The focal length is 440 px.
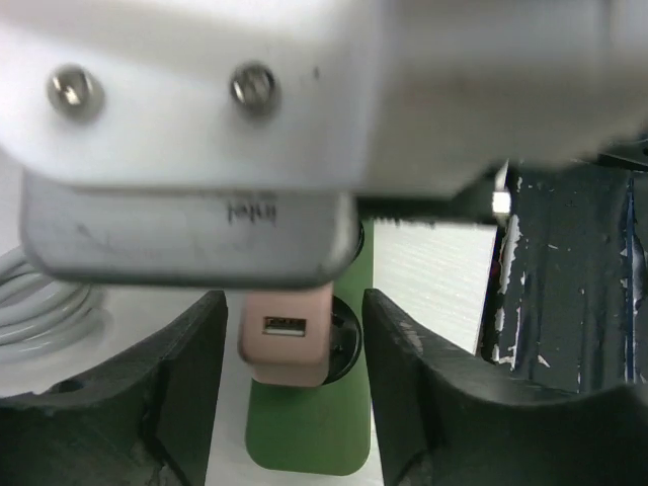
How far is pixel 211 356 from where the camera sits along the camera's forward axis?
12.7 cm

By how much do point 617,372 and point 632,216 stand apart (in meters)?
0.09

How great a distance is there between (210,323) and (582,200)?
21.8cm

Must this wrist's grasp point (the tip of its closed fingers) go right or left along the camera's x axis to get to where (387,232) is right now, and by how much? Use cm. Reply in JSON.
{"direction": "right", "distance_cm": 4.3}

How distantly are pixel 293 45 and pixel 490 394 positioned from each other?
0.179 ft

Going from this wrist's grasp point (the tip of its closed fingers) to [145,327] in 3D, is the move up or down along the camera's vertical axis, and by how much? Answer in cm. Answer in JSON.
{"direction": "down", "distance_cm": 2.0}

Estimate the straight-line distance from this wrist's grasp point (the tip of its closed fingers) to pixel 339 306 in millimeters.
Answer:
27

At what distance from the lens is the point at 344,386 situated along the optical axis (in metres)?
0.16

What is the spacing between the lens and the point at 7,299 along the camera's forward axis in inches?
7.24

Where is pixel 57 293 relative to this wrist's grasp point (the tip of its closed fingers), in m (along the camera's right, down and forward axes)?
(-0.094, 0.001, 0.016)

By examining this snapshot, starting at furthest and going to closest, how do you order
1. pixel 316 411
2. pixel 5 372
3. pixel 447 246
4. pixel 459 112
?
pixel 447 246
pixel 5 372
pixel 316 411
pixel 459 112

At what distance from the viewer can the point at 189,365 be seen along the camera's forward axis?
0.332ft

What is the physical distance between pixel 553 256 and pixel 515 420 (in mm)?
203

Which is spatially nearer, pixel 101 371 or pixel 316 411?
pixel 101 371

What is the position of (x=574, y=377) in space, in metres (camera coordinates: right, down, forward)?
(0.112, 0.060, 0.201)

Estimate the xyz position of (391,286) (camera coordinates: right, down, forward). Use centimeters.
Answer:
(3.3, 2.1, 21.6)

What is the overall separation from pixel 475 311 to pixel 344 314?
3.09 inches

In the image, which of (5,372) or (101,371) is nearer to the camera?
(101,371)

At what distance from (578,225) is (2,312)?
0.893 feet

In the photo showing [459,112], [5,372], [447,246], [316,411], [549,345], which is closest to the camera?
[459,112]

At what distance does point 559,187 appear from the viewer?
0.819 ft

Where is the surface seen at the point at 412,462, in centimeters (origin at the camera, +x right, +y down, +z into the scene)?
(1.9, 4.7, 9.4)

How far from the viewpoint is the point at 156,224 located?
42mm

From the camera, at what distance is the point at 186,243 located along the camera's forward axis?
0.04m

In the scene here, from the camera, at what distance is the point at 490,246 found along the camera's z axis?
231 millimetres

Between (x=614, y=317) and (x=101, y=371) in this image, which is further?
(x=614, y=317)

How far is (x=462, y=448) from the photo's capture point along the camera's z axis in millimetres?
66
